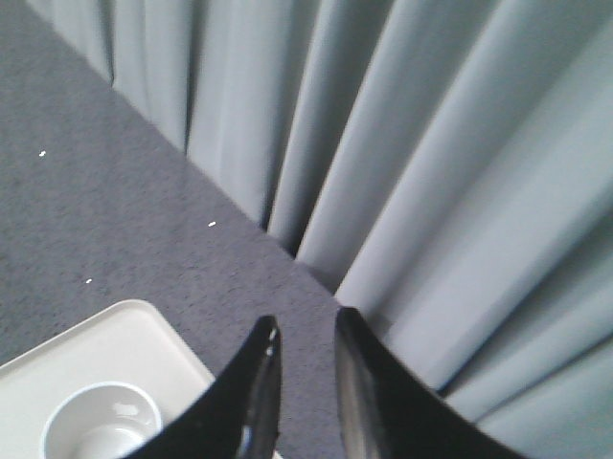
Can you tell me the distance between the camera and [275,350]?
3.72 inches

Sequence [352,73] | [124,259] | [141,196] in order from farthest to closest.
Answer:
[141,196] > [124,259] > [352,73]

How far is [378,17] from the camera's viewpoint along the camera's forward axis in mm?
489

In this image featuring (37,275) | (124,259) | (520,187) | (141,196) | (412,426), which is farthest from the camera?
(141,196)

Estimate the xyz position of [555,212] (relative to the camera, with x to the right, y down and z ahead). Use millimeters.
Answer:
(216, -5, 408)

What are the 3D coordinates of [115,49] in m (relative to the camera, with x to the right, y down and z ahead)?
(-0.330, -0.297, 0.834)

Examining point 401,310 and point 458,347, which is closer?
point 458,347

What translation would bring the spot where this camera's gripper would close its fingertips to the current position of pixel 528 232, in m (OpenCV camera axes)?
(0.203, -0.019, 0.318)

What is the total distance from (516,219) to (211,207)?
0.442m

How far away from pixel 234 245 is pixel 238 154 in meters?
0.133

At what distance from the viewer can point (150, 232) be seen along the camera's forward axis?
26.10 inches

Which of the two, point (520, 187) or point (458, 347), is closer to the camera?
point (520, 187)

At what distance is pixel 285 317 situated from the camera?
61.7 centimetres

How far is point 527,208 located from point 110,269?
48.9 centimetres

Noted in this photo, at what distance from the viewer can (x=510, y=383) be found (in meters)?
0.516

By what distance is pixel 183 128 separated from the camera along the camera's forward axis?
0.769m

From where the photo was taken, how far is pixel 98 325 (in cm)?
54.6

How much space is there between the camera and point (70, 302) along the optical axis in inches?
22.11

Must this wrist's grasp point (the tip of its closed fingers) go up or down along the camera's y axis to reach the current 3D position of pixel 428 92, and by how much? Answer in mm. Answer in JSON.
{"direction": "up", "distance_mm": 160}

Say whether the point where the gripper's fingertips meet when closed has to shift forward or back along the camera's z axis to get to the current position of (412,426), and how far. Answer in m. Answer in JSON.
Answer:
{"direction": "back", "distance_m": 0.050}

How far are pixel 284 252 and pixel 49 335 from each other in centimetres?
31.4

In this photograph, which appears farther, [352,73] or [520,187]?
[352,73]

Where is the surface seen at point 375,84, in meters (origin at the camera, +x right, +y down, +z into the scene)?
(0.074, -0.138, 0.487)

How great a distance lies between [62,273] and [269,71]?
35.7 cm

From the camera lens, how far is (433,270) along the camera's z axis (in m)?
0.570

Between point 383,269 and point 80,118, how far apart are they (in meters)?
0.566

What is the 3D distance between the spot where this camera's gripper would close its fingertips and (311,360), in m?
0.490
